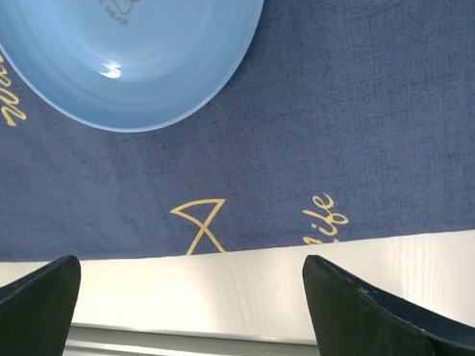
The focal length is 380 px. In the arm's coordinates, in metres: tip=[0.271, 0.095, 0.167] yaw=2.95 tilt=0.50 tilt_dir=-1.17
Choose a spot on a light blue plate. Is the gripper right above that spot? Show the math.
Light blue plate: pixel (126, 51)
Spot straight below the gripper: (252, 147)
Offset right in the picture ≈ -0.094 m
Offset up in the picture ≈ 0.064 m
Picture right, in the arm's axes = (cos(yaw), sin(yaw)) = (cos(2.95), sin(2.95)) = (-0.982, 0.190)
Picture up, in the arm's axes = (-sin(yaw), cos(yaw)) = (-0.190, -0.982)
Move = offset right · picture right + offset up · picture up = -0.094 · (-0.982, 0.190) + 0.064 · (-0.190, -0.982) = (0.080, -0.081) m
Goal = tip + move = (0.271, 0.095) + (0.080, -0.081) = (0.351, 0.014) m
Length of the move = √(0.080² + (-0.081)²) = 0.114 m
Lined up (within 0.02 m)? 0.114 ≥ 0.02, so no
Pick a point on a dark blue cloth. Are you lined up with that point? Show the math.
Dark blue cloth: pixel (359, 115)
Spot straight below the gripper: (252, 147)
Offset right in the picture ≈ 0.069 m
Offset up in the picture ≈ 0.030 m
Picture right, in the arm's axes = (cos(yaw), sin(yaw)) = (cos(2.95), sin(2.95)) = (-0.982, 0.190)
Picture up, in the arm's axes = (-sin(yaw), cos(yaw)) = (-0.190, -0.982)
Move = offset right · picture right + offset up · picture up = 0.069 · (-0.982, 0.190) + 0.030 · (-0.190, -0.982) = (-0.073, -0.016) m
Goal = tip + move = (0.271, 0.095) + (-0.073, -0.016) = (0.198, 0.079) m
Length of the move = √((-0.073)² + (-0.016)²) = 0.075 m
Lined up (within 0.02 m)? 0.075 ≥ 0.02, so no
